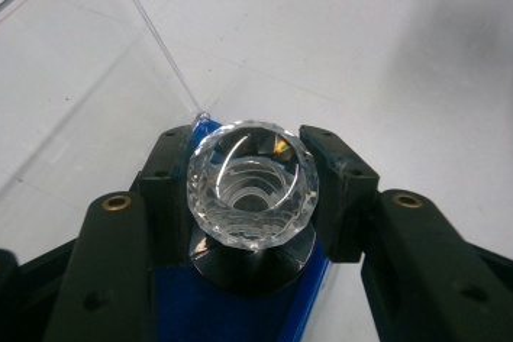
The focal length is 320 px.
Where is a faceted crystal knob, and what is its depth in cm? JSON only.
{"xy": [252, 176], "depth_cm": 10.0}
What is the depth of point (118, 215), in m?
0.073
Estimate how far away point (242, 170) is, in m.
0.101
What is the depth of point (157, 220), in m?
0.084
